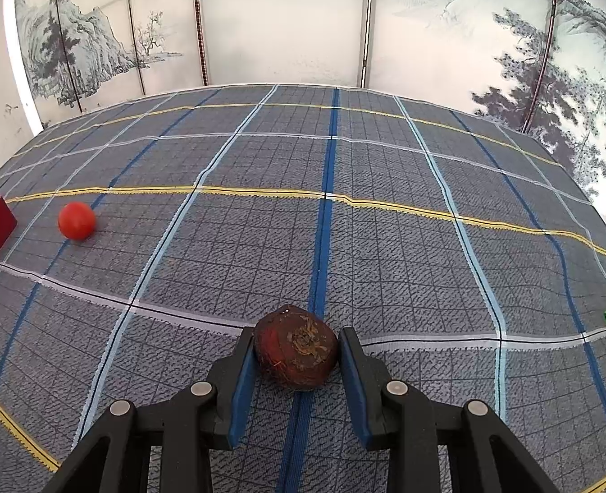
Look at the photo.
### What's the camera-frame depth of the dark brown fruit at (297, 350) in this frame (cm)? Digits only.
9.8

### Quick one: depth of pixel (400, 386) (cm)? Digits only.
7.5

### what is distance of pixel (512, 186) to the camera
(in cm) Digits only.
23.7

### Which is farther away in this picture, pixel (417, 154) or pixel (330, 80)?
pixel (330, 80)

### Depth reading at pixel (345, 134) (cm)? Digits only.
28.1

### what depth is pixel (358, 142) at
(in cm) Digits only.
26.8

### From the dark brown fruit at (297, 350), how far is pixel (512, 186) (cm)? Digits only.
29.2

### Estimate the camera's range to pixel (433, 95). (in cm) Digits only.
62.6

